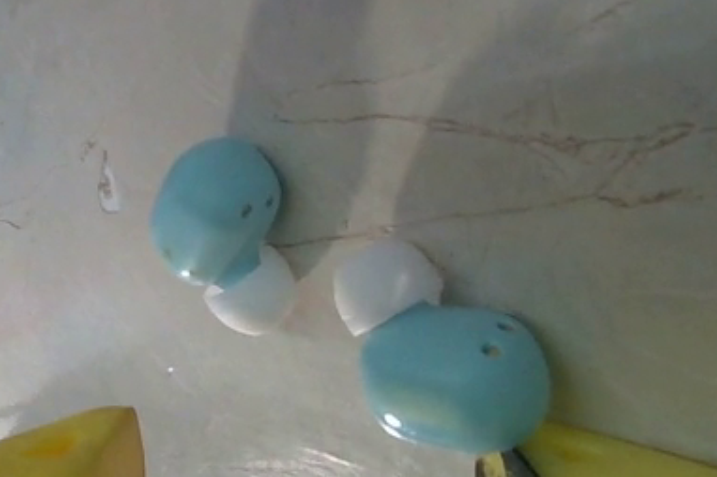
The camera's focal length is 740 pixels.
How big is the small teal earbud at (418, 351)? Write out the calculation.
True size ≈ 2.9 cm
Edge pixels: (337, 296), (533, 430)
Size in the image = sqrt((533 - 337)^2 + (430 - 296)^2) = 237 px
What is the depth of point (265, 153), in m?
0.100
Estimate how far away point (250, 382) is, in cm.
11.9
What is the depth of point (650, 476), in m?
0.071
